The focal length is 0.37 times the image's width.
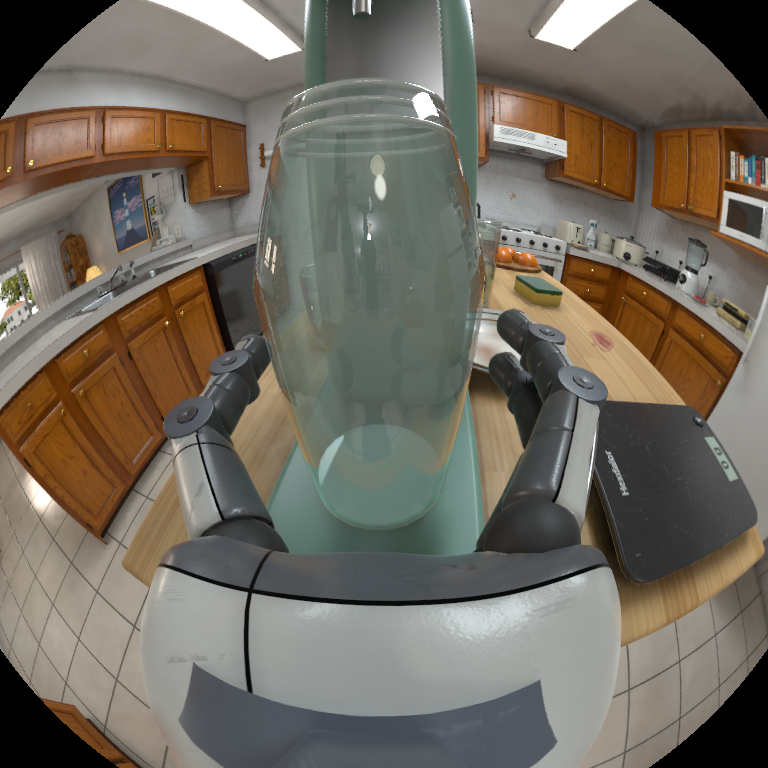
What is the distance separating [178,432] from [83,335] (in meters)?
1.38

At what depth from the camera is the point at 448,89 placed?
8.2cm

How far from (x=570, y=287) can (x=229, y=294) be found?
246.3 centimetres

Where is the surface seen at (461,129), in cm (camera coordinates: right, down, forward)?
(3.9, -12.8, 9.7)

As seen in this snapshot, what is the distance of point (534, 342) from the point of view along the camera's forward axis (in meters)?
0.09

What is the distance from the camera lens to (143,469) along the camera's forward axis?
1115 millimetres

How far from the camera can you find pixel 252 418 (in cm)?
22.8

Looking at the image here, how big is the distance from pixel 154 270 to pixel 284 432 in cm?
206.3

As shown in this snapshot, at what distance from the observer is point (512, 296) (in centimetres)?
48.3

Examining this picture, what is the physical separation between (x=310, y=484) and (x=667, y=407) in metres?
0.35

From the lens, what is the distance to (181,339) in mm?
1344

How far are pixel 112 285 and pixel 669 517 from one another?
7.316ft

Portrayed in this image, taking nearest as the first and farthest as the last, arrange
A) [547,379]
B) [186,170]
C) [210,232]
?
[547,379] → [186,170] → [210,232]

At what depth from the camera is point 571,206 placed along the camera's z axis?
69.75 inches

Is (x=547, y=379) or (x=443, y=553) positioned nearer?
(x=547, y=379)

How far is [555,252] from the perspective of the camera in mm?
1588

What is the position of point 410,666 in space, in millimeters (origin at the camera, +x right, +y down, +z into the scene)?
(3, 28, 18)

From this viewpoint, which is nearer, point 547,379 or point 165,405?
point 547,379

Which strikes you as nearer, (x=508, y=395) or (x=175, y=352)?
(x=508, y=395)

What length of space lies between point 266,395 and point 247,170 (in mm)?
2914

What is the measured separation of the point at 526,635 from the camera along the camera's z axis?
2.0 cm

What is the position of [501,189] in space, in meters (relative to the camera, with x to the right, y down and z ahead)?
(0.999, -1.653, 1.846)

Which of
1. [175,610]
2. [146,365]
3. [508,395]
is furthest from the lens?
[146,365]
